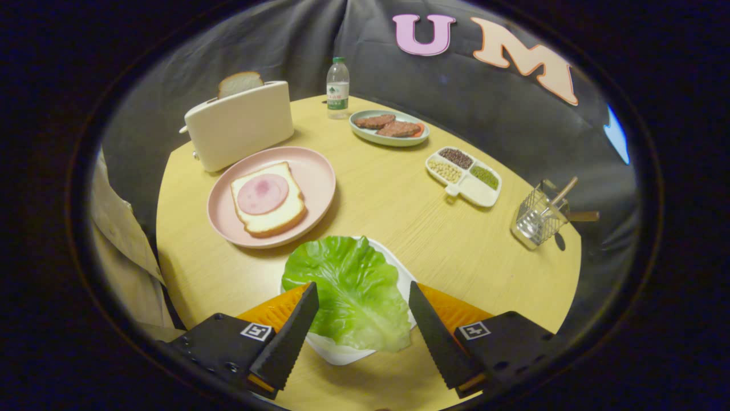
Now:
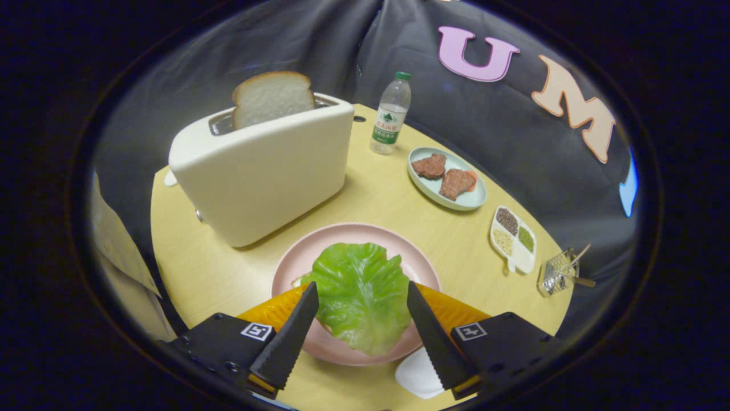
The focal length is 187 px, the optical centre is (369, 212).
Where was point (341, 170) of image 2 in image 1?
[289, 125]
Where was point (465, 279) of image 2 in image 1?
[387, 197]
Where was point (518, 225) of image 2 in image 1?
[473, 163]
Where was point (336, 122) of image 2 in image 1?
[272, 92]
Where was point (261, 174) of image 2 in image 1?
[230, 121]
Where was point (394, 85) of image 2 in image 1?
[333, 67]
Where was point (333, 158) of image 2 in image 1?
[277, 113]
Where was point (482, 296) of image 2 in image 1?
[410, 217]
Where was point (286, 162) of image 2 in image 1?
[244, 115]
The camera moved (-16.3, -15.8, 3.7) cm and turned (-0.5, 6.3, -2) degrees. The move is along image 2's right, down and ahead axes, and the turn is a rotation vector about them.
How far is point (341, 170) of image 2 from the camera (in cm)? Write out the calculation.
Match in image 1: (289, 125)
Lens distortion: too large to triangulate
Depth by eye ≈ 26.6 cm
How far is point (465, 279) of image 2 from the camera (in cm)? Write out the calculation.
Match in image 1: (387, 197)
Lens distortion: too large to triangulate
Depth by eye ≈ 26.3 cm
